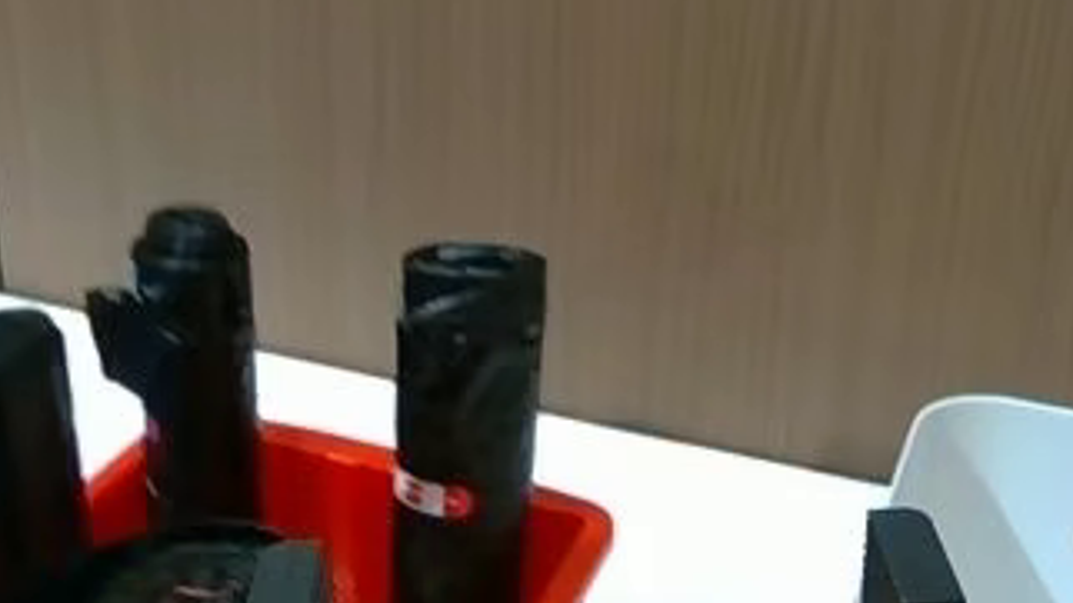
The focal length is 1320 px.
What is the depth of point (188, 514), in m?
0.448
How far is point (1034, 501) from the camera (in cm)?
43.5
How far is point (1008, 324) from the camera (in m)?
0.551
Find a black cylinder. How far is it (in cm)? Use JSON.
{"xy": [474, 294], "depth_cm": 39.5}
